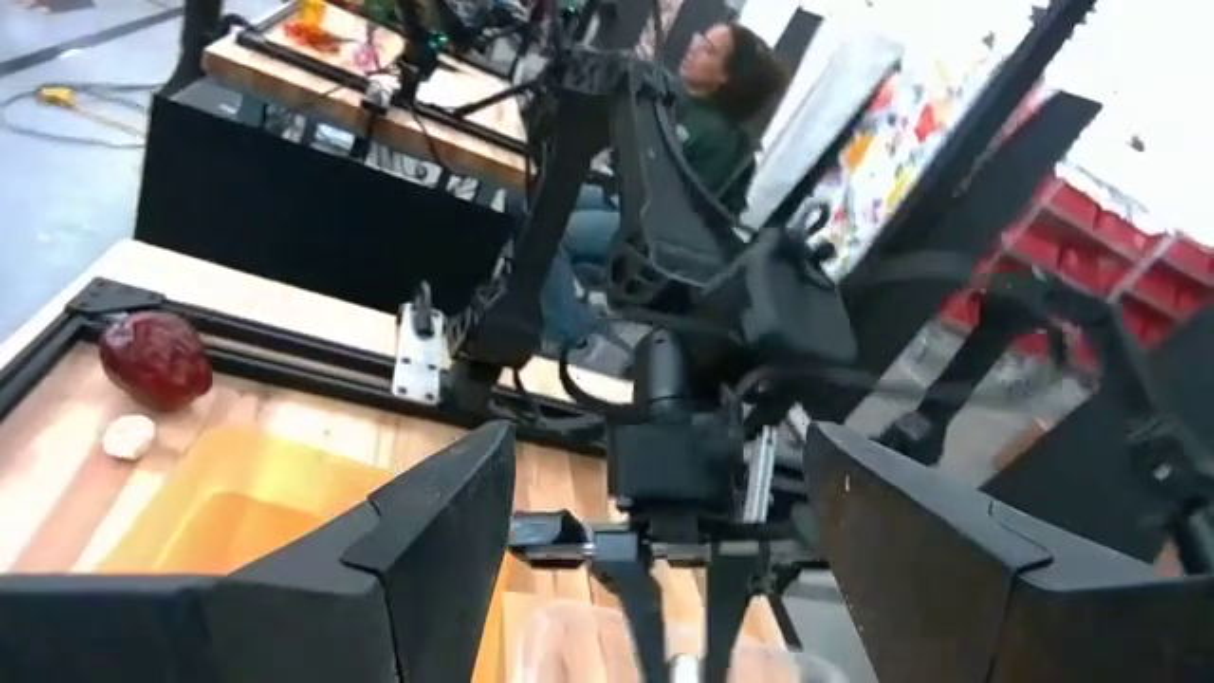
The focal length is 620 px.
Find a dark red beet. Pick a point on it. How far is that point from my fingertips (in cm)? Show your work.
Where the fingertips would meet: pixel (667, 454), depth: about 11.0 cm
Dark red beet: pixel (154, 353), depth: about 51.7 cm
Forward = object depth - fingertip depth = 51.7 - 11.0 = 40.7 cm
Right of the fingertips: about -39.8 cm
Down from the fingertips: about -1.3 cm
Total distance = sqrt(forward^2 + right^2 + down^2) = sqrt(40.7^2 + (-39.8)^2 + (-1.3)^2) = 56.9 cm
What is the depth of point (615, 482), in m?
0.320
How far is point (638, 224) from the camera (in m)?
0.387
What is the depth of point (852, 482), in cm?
8.9
